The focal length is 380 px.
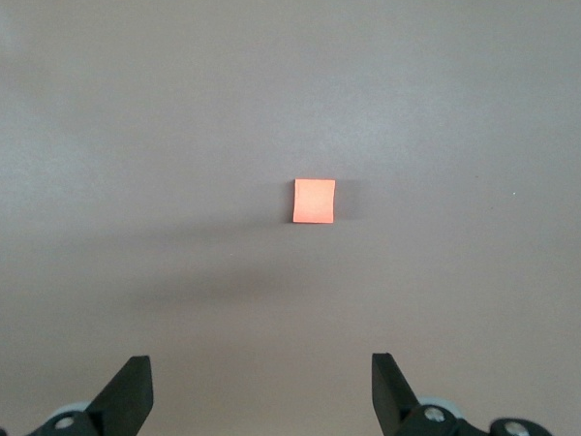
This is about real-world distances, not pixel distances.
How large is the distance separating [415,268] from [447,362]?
17.8 cm

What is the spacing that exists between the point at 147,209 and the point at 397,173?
41.3 cm

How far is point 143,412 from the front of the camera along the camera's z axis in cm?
13.9

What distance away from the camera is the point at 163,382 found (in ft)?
2.171

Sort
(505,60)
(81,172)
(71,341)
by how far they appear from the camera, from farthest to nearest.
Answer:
(71,341), (81,172), (505,60)

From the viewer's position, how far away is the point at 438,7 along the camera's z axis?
1.858ft

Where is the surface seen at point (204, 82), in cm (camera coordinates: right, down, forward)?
(-13.5, -21.3, 59.1)

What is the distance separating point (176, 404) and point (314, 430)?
9.94 inches

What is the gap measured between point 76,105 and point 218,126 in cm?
23.3

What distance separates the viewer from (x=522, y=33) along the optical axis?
568 millimetres

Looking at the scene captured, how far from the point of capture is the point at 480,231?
0.608 meters

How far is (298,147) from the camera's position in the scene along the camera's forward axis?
600mm

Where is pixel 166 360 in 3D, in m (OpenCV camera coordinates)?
(-0.221, 0.253, 0.656)

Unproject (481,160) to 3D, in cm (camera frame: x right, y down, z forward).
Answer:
(30.3, -9.1, 59.4)

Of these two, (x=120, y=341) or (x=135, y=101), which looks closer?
(x=135, y=101)

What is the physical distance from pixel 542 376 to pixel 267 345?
47.6 cm

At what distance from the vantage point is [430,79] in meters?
0.580

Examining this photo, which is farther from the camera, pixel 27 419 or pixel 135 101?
pixel 27 419

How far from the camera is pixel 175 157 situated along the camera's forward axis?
60.8 centimetres

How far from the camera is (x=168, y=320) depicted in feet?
2.119

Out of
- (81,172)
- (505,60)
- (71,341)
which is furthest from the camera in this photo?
(71,341)

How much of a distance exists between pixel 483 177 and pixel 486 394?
377 mm

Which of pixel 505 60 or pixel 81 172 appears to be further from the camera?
pixel 81 172
